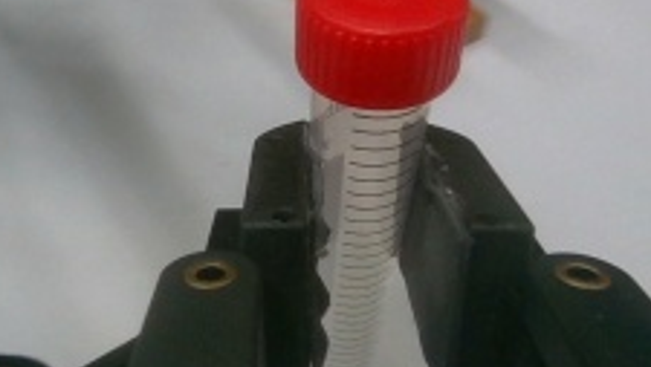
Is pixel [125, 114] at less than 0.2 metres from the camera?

No.

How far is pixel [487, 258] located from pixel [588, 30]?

0.332 metres.

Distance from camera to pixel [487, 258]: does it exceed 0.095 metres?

No.

